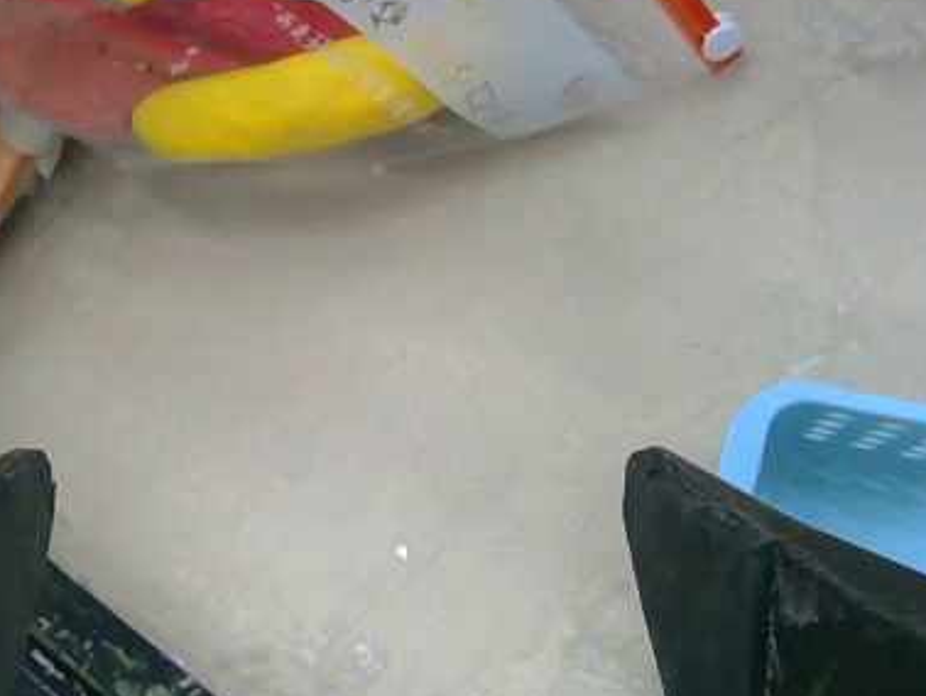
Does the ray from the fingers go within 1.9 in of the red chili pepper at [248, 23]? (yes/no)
No.
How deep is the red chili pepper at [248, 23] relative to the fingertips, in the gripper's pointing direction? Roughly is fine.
Something like 10 in.
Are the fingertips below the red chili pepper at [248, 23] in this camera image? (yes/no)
Yes.
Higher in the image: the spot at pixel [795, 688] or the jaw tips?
In the image, the jaw tips appear higher than the spot at pixel [795, 688].
